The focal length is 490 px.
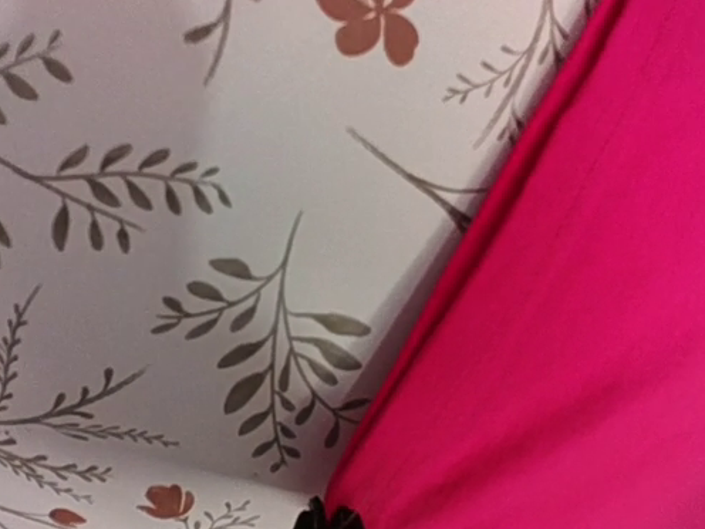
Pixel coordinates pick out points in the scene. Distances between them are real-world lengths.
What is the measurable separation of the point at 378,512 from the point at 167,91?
3.95 inches

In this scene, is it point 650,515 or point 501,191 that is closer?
point 501,191

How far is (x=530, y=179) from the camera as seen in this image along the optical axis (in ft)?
0.28

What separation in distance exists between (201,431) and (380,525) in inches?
2.08

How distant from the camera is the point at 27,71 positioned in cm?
5.7

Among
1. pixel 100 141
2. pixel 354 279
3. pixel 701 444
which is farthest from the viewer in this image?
pixel 701 444

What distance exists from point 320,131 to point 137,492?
0.269ft

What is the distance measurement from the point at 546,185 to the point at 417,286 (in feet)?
0.11

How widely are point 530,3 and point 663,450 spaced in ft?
0.54

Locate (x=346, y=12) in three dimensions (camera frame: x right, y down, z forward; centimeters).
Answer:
(-0.1, -3.9, 6.9)

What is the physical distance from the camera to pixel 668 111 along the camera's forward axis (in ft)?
0.30

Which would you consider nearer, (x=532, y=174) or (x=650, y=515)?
(x=532, y=174)

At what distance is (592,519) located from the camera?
15.2 centimetres

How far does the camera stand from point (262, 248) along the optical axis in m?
0.08

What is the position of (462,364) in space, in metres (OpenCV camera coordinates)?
(0.023, 0.021, 0.098)

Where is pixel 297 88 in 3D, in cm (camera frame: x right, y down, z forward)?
(-0.8, -2.7, 7.1)

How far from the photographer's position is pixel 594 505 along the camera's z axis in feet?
0.48

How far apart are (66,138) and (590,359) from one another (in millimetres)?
122

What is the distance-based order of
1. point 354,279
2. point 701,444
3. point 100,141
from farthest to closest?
1. point 701,444
2. point 354,279
3. point 100,141

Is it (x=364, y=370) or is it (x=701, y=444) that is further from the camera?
(x=701, y=444)

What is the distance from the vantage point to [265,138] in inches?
2.84

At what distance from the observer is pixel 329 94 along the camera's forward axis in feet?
0.24

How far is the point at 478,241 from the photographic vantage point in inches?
3.50
